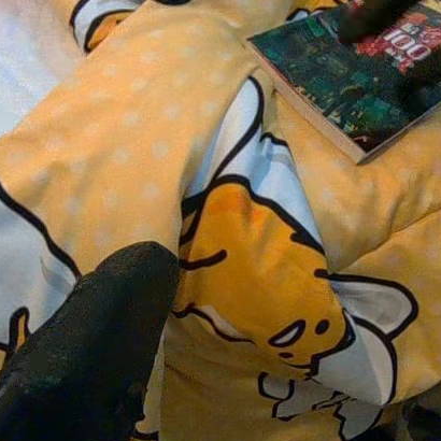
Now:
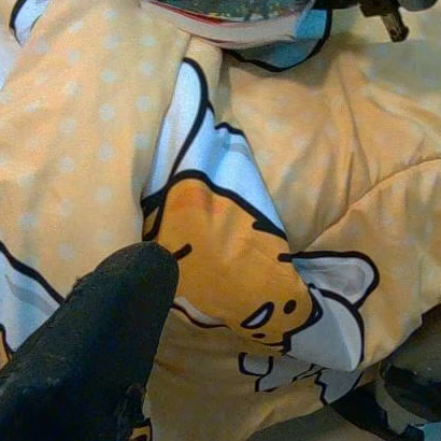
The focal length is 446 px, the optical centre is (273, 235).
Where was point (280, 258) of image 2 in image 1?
[316, 274]
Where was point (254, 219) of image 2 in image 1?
[293, 231]
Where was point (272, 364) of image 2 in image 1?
[293, 388]
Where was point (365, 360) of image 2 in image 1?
[396, 395]
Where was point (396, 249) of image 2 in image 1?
[438, 278]
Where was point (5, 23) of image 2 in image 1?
[66, 20]
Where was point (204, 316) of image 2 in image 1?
[231, 328]
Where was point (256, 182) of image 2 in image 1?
[297, 193]
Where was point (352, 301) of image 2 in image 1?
[385, 332]
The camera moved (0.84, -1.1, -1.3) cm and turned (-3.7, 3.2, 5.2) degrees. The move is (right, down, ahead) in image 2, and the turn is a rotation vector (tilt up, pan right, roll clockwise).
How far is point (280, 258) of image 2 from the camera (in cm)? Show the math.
In image 1: (316, 274)
Lens distortion: small
Without the rotation = (316, 274) rotated by (3.7, -3.2, -5.2) degrees = (293, 242)
Shift in y = 242 - 258 = -16 px
Pixels from centre = 242 - 235 = 7 px
Depth = (focal length * move down - pixels from centre * move ahead) / shift = (446 * (-1.1) - 7 * (-1.3)) / (-16) = (-490.6 - (-9.1)) / (-16) = -481.5 / (-16) = 30.1 cm
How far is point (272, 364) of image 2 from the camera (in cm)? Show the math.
In image 1: (293, 388)
Lens distortion: small
Without the rotation = (293, 388) rotated by (3.7, -3.2, -5.2) degrees = (280, 355)
Shift in y = 355 - 364 = -9 px, too small to triangulate
Depth: about 46.1 cm
